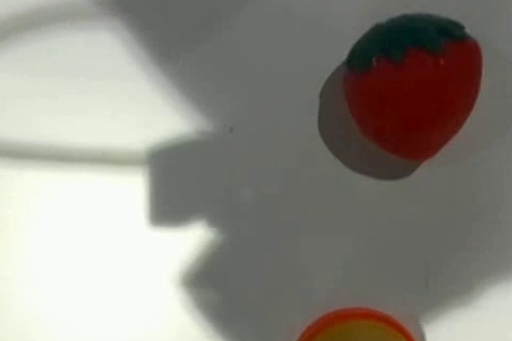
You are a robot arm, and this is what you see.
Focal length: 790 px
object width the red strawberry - 4.6 centimeters
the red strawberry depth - 25.5 centimeters
